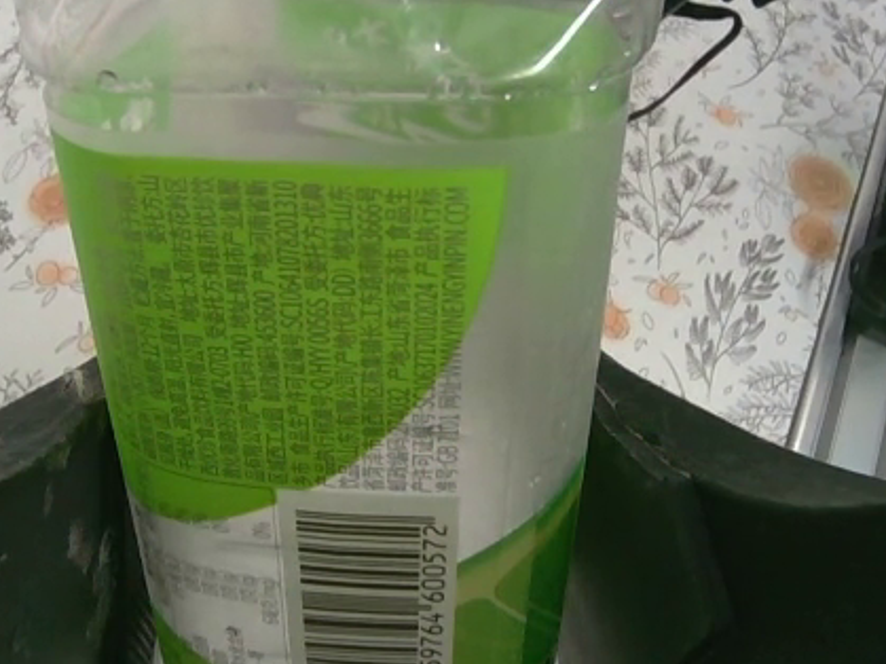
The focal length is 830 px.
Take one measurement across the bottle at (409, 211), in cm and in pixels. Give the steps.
Physical size ≈ 4.9 cm
Edge pixels: (70, 211), (614, 211)
Size in the image = 614 - 70 = 544 px
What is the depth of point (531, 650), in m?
0.09
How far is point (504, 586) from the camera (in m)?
0.08
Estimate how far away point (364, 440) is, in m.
0.07
